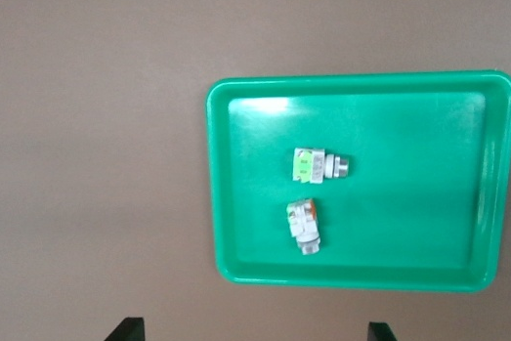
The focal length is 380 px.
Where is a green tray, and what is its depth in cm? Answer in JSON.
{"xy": [412, 220], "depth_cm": 46.2}
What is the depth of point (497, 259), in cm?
44.0
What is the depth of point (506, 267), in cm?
46.4
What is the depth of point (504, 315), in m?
0.479
